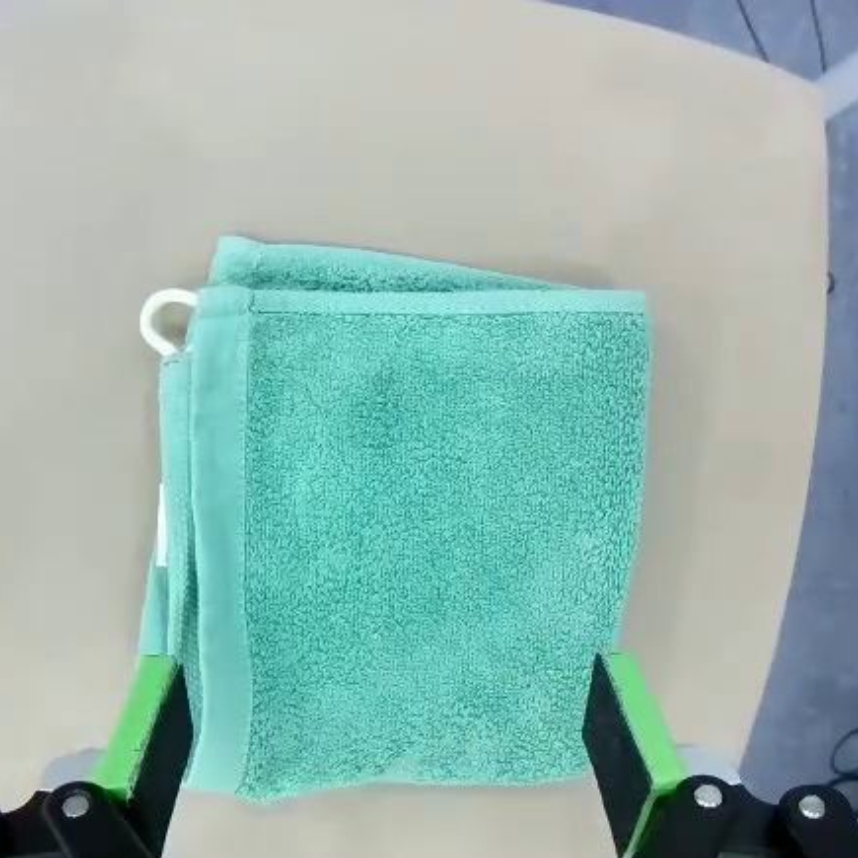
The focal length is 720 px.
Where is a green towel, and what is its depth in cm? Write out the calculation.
Location: (407, 438)
Edge pixels: (373, 779), (416, 260)
Size in pixels = √((416 - 373)² + (779 - 260)²) = 521 px
Real size ≈ 19.2 cm
Depth = focal length × real size / size in pixels = 720 × 19.2 / 521 = 26.5 cm
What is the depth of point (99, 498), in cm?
27.8
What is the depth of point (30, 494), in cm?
28.0
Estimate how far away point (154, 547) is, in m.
0.278
